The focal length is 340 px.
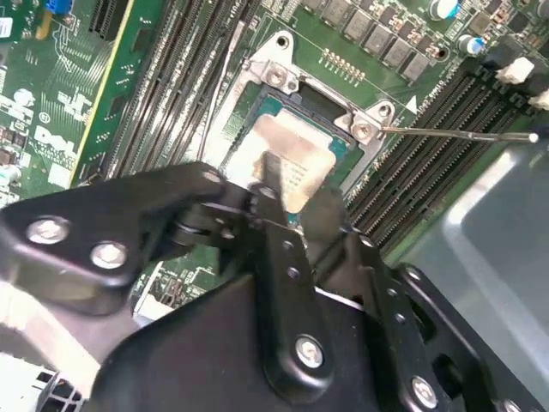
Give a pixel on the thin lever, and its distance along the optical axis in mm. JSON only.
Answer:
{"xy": [455, 134], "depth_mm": 116}

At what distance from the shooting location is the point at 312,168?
16.7 centimetres

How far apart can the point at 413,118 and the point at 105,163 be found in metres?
0.15

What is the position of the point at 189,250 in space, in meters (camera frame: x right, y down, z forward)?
(-0.026, 0.014, 0.105)

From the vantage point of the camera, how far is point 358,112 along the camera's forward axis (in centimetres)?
15.5

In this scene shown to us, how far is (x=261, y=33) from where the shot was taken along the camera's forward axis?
0.478 feet

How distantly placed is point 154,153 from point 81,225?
0.11 m

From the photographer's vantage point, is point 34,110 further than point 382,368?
Yes

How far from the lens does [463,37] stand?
144 millimetres

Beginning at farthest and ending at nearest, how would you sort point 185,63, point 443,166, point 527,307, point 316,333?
point 443,166 > point 185,63 > point 527,307 > point 316,333

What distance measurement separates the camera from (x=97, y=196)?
0.254 feet

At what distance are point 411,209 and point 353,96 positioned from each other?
0.228ft

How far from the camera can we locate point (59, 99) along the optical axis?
0.16m

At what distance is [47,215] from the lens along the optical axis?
65 mm

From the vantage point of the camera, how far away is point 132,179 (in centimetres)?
8.9

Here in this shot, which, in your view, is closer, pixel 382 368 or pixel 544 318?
pixel 382 368

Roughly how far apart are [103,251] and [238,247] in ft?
0.15

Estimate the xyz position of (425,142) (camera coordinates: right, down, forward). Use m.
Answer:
(0.075, -0.030, 0.166)
